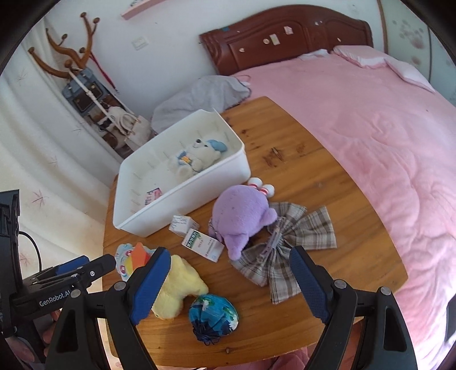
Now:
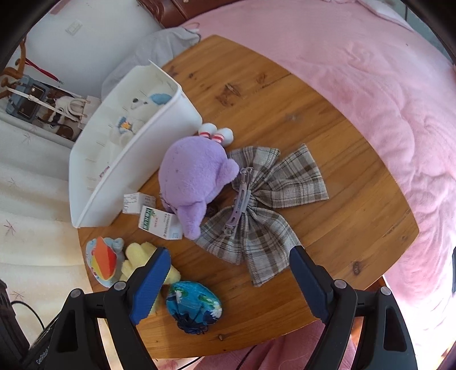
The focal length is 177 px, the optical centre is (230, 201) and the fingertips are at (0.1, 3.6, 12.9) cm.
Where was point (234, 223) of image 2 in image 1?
[265, 255]
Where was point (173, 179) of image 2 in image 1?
[229, 213]
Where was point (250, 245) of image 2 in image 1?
[274, 272]
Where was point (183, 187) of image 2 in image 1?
[236, 220]
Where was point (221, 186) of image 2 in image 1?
[262, 226]
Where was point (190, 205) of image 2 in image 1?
[236, 234]
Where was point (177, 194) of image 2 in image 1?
[229, 225]
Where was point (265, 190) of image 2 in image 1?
[292, 235]
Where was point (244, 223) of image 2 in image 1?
[273, 256]
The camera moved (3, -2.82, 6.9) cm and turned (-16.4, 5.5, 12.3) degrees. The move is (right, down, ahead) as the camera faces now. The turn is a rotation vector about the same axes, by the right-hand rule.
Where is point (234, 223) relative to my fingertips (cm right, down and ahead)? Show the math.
Match in image 1: (265, 255)
Lens distortion: too large to triangulate
Depth ≈ 18.3 cm
Right of the camera = (x − centre x) × depth ÷ focal length = (234 − 230) × 18.3 ÷ 177 = 0.4 cm
Down from the camera = (y − centre y) × depth ÷ focal length = (223 − 201) × 18.3 ÷ 177 = 2.3 cm
From the fingertips = (right, down, depth) − fingertips = (0.4, 2.3, 18.3) − (0.1, 3.6, 12.9) = (0.3, -1.3, 5.4) cm
Between the fingers? no
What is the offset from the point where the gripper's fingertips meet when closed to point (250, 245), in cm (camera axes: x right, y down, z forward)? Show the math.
Match in image 1: (274, 272)
Lens distortion: too large to triangulate
Depth ≈ 18.3 cm
Right of the camera ≈ 2.1 cm
Down from the camera ≈ 4.7 cm
From the fingertips = (right, down, depth) − fingertips = (2.1, 4.7, 18.3) − (0.1, 3.6, 12.9) = (2.0, 1.1, 5.4) cm
Between the fingers? no
